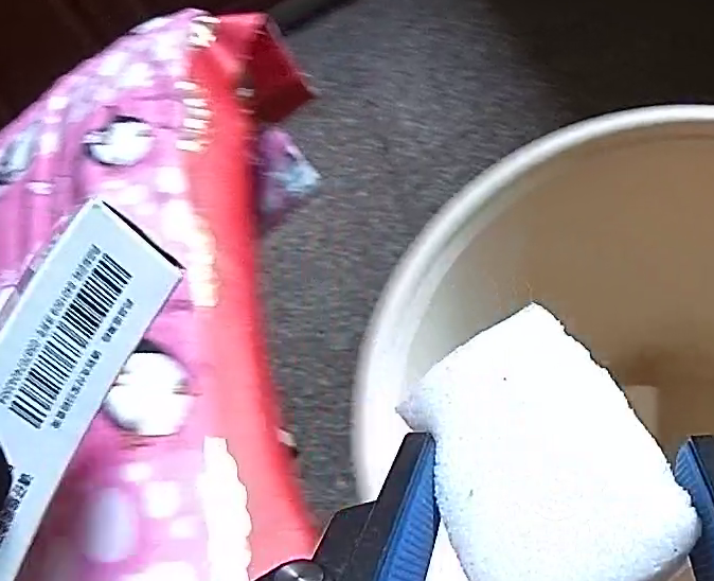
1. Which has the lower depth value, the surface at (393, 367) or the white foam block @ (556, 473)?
The white foam block @ (556, 473).
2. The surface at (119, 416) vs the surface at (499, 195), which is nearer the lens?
The surface at (119, 416).
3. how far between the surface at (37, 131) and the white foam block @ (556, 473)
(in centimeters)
38.5 cm.
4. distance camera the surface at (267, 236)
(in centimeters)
103.4 cm.
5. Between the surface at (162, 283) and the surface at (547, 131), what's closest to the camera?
The surface at (162, 283).
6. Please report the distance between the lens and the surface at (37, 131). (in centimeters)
37.4 cm.
